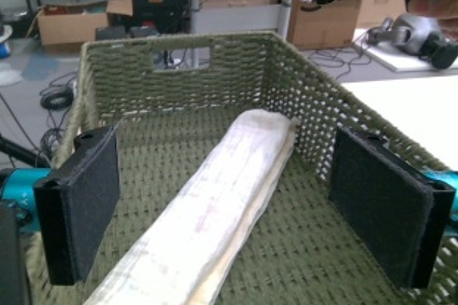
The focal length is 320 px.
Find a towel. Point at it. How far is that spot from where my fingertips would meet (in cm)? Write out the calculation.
Where the fingertips would meet: at (221, 152), depth: about 11.4 cm
Towel: at (221, 198), depth: about 30.6 cm
Forward = object depth - fingertip depth = 30.6 - 11.4 = 19.2 cm
Right of the fingertips: about 1.6 cm
Down from the fingertips: about 5.7 cm
Total distance = sqrt(forward^2 + right^2 + down^2) = sqrt(19.2^2 + 1.6^2 + 5.7^2) = 20.1 cm
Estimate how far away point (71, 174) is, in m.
0.07
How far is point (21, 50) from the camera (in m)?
2.57
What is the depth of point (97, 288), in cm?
24.4
